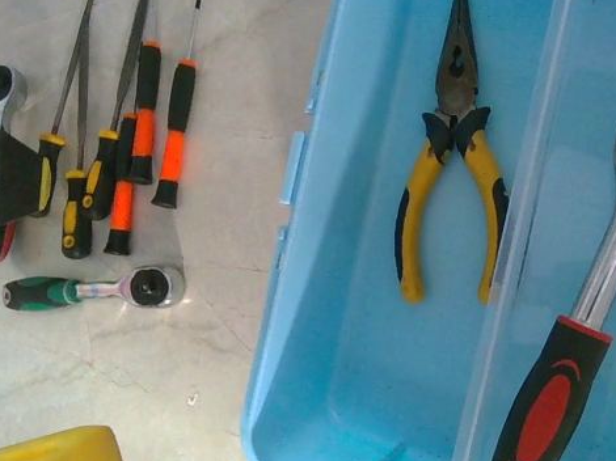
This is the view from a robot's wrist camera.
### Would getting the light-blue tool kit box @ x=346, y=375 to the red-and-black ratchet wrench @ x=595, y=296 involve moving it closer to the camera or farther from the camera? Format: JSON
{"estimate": "closer"}

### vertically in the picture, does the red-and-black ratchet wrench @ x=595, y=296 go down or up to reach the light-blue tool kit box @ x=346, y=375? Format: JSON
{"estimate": "down"}

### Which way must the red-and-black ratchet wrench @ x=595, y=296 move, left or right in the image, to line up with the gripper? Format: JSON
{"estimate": "left"}

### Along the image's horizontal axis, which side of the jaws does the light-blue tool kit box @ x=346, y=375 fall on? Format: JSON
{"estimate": "left"}

